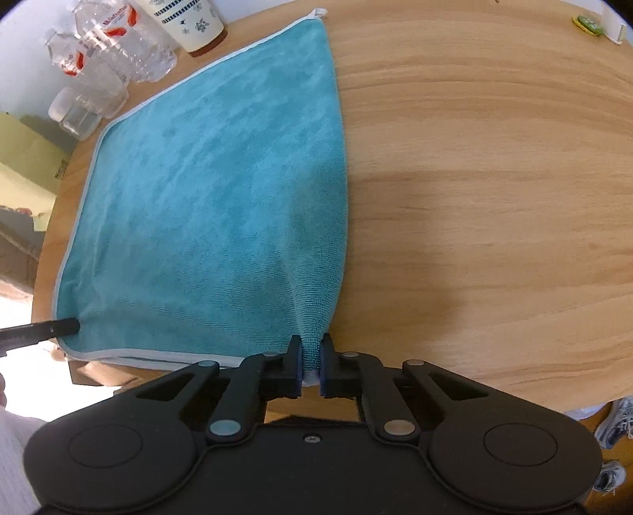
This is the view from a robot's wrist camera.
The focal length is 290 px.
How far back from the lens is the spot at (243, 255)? Roughly 17.5 cm
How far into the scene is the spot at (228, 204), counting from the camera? Roughly 20.3 cm
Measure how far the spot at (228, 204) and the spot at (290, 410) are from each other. Roughly 14.5 cm
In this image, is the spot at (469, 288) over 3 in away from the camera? Yes
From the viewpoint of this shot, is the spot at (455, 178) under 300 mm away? Yes
